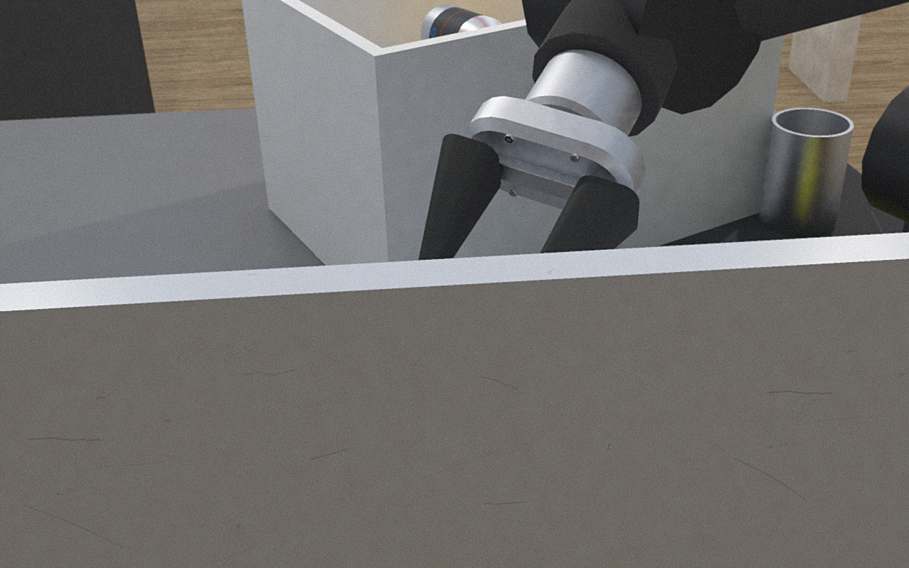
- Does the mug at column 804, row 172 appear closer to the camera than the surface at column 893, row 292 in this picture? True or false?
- false
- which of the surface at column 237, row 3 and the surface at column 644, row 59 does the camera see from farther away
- the surface at column 237, row 3
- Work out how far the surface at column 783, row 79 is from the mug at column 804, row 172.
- 330.1 cm
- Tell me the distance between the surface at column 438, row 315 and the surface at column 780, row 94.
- 371.4 cm
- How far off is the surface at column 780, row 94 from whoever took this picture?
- 383.7 cm
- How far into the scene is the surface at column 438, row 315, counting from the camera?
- 39.3 cm
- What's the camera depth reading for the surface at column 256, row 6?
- 87.3 cm
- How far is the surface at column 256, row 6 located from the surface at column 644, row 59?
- 45.2 cm
